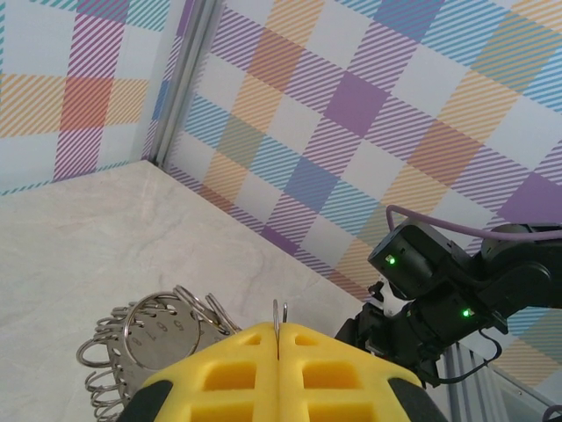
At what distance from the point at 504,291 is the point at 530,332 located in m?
0.458

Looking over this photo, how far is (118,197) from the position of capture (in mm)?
594

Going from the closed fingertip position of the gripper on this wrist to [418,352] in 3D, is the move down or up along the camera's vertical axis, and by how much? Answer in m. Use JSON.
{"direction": "down", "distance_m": 0.111}

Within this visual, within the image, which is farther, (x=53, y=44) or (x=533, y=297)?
(x=53, y=44)

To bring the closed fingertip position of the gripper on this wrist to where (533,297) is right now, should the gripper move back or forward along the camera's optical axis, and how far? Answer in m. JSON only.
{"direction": "forward", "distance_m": 0.189}

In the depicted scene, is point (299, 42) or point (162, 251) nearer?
point (162, 251)

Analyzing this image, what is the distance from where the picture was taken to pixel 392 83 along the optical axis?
593mm

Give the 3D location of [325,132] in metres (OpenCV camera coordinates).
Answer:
(0.094, -0.153, 0.661)

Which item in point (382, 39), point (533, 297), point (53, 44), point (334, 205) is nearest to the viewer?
point (533, 297)

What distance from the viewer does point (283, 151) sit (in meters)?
0.704

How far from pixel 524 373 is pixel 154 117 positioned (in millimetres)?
893

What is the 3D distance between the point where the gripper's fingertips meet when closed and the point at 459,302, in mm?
294

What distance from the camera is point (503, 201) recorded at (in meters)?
0.585

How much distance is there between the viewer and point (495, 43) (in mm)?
523

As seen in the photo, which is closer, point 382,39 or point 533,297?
point 533,297

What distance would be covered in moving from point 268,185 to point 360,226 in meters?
0.210

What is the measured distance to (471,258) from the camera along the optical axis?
35.3cm

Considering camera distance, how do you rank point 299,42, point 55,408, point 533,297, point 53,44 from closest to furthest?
point 533,297 → point 55,408 → point 53,44 → point 299,42

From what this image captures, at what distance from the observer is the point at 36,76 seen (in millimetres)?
457

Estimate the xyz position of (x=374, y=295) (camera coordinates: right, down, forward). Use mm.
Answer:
(133, 113, 464)

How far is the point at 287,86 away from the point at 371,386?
658 millimetres

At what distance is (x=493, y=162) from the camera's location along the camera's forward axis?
1.881 ft

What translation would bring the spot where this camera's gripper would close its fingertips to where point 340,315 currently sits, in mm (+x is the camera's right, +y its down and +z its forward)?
(110, 143, 502)

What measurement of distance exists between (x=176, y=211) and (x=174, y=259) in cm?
13.3

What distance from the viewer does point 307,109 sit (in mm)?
660

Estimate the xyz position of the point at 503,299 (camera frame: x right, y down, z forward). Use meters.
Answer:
(0.195, 0.075, 0.293)

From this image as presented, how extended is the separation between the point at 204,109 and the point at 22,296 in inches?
19.50
